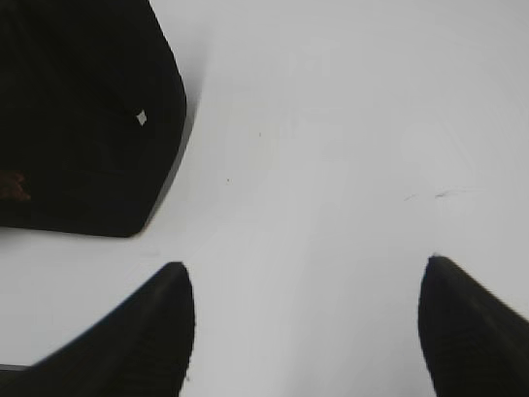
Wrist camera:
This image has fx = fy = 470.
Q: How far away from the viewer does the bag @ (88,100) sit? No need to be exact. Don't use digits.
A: three hundred nineteen millimetres
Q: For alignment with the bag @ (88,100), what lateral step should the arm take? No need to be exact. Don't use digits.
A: one hundred forty-two millimetres left
